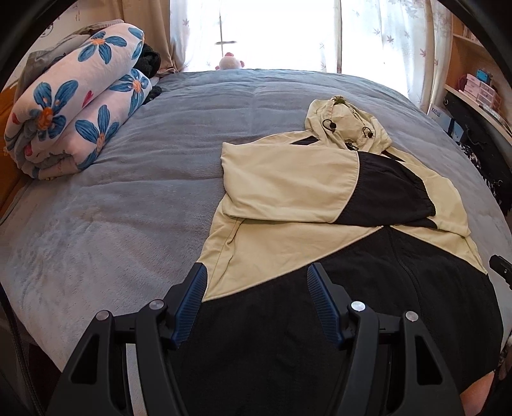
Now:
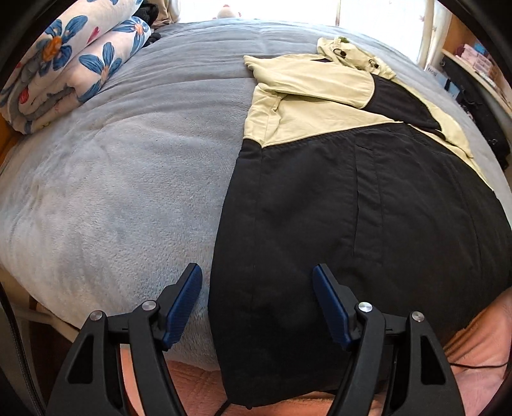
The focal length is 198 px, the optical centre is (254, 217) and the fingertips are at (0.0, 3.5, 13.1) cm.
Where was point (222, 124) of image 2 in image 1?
[178, 261]
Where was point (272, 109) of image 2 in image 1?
[226, 242]
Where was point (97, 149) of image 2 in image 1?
[85, 255]
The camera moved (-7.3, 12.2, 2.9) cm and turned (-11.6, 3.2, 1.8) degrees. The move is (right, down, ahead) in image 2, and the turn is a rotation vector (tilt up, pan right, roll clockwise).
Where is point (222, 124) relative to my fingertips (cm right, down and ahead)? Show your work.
Match in image 1: (178, 261)
Lens distortion: too large to triangulate
Estimated depth ~ 21.3 cm
Right of the camera ~ -3.8 cm
Down from the camera ~ -10.9 cm
From the fingertips = (right, down, depth) - fingertips = (-3.8, -10.9, 21.3) - (0.0, 3.5, 13.1) = (-3.8, -14.4, 8.2) cm
Between the fingers? no
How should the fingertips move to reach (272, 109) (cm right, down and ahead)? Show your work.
Match in image 1: (226, 242)
Lens distortion: too large to triangulate
Estimated depth ~ 22.2 cm
Right of the camera ~ 2.2 cm
Down from the camera ~ -13.6 cm
From the fingertips = (right, down, depth) - fingertips = (2.2, -13.6, 22.2) - (0.0, 3.5, 13.1) = (2.2, -17.1, 9.1) cm
Between the fingers? no
